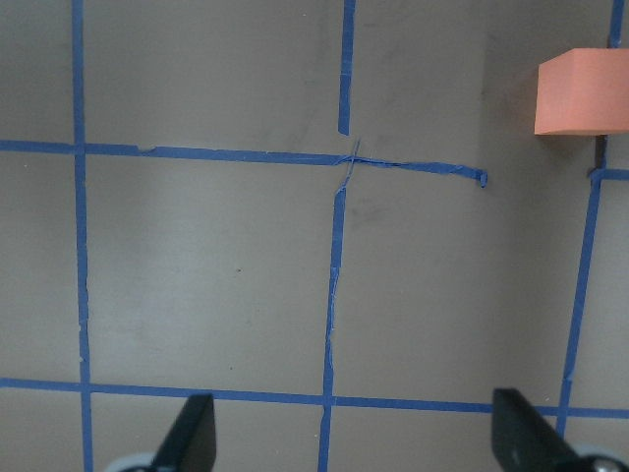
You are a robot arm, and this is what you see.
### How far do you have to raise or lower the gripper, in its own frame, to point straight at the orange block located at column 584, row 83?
The TCP, moving up or down in gripper coordinates to center on the orange block located at column 584, row 83, needs to go 0.157 m up.

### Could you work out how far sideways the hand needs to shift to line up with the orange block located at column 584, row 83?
Roughly 0.194 m to the right for the orange block located at column 584, row 83.

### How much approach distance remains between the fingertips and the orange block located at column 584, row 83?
0.211 m ahead.

